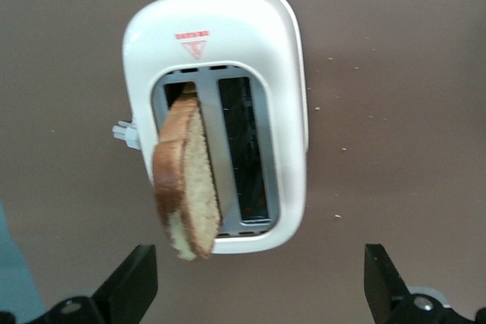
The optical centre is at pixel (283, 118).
Q: Determine where the toaster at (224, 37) lies with respect to the gripper's fingertips, reporting x, y, z in centimetres with camera axes x forward, y right, z down.
A: (8.3, -3.1, -11.9)
Q: Along the camera axes (x forward, y right, z down), how far is the toast slice from the camera in each direction? Give signed values in centimetres.
A: (21.7, -6.0, 4.9)
